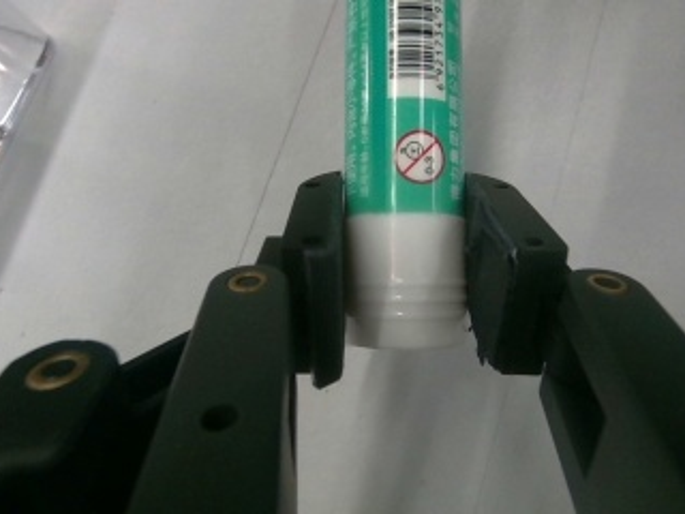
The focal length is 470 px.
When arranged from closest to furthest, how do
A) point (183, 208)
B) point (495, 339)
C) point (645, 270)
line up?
point (495, 339), point (645, 270), point (183, 208)

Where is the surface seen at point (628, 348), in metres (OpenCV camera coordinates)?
(0.038, 0.012, 0.059)

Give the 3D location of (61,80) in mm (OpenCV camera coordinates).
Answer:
(-109, -69, 186)

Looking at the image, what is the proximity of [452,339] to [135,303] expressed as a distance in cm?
11.8

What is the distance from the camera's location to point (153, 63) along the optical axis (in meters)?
0.181

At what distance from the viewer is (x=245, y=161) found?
6.48 inches

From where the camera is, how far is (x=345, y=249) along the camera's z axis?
8.6cm

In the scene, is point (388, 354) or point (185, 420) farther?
point (388, 354)

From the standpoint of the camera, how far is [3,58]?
0.188m

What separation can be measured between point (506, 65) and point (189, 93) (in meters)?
0.114

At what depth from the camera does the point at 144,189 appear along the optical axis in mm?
169

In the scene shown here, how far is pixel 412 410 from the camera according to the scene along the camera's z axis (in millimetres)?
138

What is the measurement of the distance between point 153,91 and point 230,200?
0.182ft

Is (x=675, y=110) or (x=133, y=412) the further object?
(x=675, y=110)

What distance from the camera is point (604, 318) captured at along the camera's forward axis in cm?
6.4

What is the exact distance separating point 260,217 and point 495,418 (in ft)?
0.321

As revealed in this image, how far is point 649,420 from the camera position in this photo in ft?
0.161
